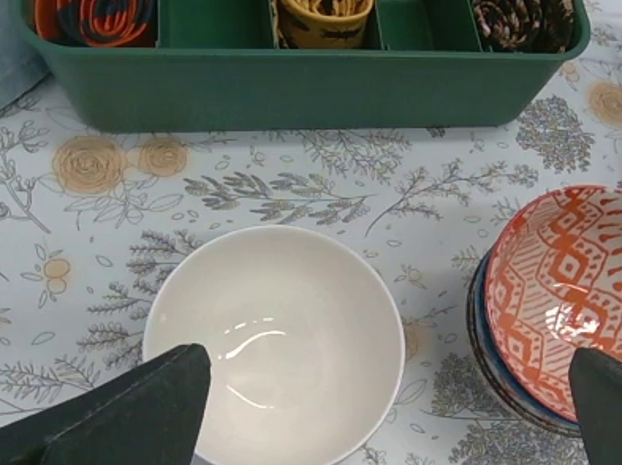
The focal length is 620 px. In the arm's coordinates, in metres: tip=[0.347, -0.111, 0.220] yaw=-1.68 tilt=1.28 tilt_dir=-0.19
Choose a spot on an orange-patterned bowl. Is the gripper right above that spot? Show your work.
Orange-patterned bowl: at (594, 269)
Where the gripper would land: (315, 447)
Error right in the image ≈ 0.145 m
Error up in the image ≈ 0.098 m
Image right, in the arm's axes = (cos(yaw), sin(yaw)) = (cos(-1.68), sin(-1.68)) = (-0.109, -0.994)
Image up, in the arm's axes = (-sin(yaw), cos(yaw)) = (0.994, -0.109)
Move = error right · image right + error up · image up = 0.145 · (-0.109, -0.994) + 0.098 · (0.994, -0.109) = (0.082, -0.155) m
Goal = tip + move = (0.347, -0.111) + (0.082, -0.155) = (0.429, -0.266) m
Distance to move = √(0.082² + (-0.155)²) = 0.175 m
Lined up (within 0.02 m)? 0.175 ≥ 0.02, so no
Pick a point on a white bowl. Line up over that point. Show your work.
White bowl: at (292, 317)
Where the gripper would land: (315, 447)
Error right in the image ≈ -0.013 m
Error up in the image ≈ 0.072 m
Image right, in the arm's axes = (cos(yaw), sin(yaw)) = (cos(-1.68), sin(-1.68)) = (-0.109, -0.994)
Image up, in the arm's axes = (-sin(yaw), cos(yaw)) = (0.994, -0.109)
Move = error right · image right + error up · image up = -0.013 · (-0.109, -0.994) + 0.072 · (0.994, -0.109) = (0.073, 0.005) m
Goal = tip + move = (0.347, -0.111) + (0.073, 0.005) = (0.420, -0.106) m
Distance to move = √(0.073² + 0.005²) = 0.073 m
Lined up before the move (within 0.02 m)? 0.073 ≥ 0.02, so no
